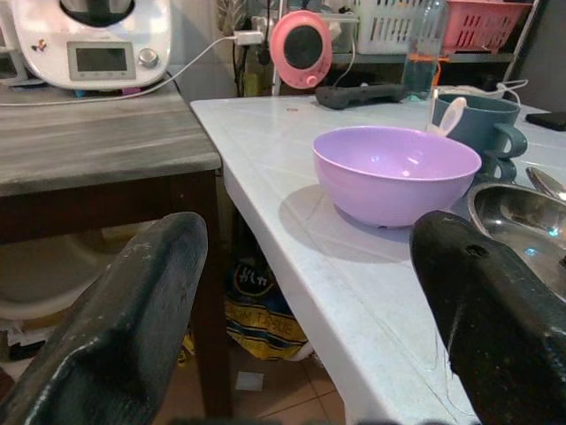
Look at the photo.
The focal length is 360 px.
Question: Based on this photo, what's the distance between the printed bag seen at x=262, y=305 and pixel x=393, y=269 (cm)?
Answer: 68.0

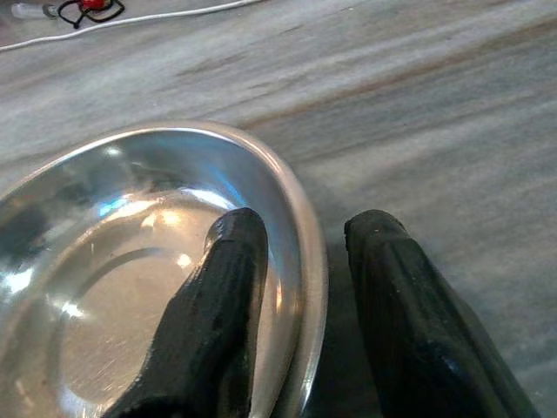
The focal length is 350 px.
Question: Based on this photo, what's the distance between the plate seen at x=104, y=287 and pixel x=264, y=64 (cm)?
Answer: 13.6

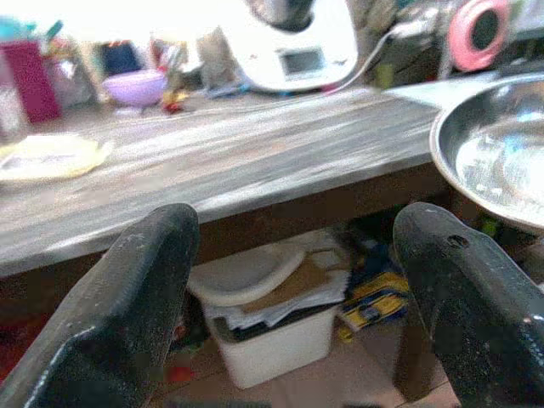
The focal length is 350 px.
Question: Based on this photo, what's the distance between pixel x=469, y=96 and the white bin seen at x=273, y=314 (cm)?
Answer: 66.3

